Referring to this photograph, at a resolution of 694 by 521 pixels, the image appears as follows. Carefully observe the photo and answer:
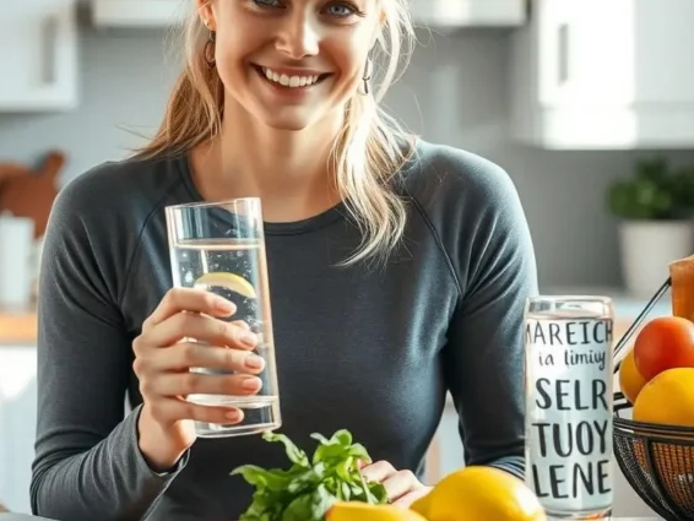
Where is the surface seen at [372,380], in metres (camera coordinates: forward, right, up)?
(1.78, 0.03, -0.14)

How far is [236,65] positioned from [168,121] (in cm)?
25

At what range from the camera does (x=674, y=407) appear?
51.4 inches

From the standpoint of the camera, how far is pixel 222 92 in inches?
75.9

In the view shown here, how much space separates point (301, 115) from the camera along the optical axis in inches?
67.2

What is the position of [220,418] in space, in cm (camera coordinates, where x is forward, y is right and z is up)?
(125, -10, -13)

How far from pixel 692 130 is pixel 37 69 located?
1497mm

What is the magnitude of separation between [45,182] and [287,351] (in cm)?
218

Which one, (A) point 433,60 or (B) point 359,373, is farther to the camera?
(A) point 433,60

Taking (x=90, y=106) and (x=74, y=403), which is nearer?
(x=74, y=403)

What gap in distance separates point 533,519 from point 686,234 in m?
2.81

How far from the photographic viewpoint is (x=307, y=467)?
1.13 metres

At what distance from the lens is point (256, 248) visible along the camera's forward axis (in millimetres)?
1235

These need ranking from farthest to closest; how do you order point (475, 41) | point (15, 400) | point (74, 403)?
point (475, 41), point (15, 400), point (74, 403)

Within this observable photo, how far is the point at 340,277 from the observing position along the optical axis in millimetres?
1806

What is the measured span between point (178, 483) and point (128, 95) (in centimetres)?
223

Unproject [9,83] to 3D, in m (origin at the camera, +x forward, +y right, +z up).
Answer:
(3.51, -0.77, 0.40)

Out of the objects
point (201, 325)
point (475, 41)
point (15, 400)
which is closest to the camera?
point (201, 325)

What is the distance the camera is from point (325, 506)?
1.11 meters

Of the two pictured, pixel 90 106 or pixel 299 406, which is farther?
pixel 90 106

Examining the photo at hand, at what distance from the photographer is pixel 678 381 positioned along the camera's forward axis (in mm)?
1312

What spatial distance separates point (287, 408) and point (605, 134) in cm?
197

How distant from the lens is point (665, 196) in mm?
3785
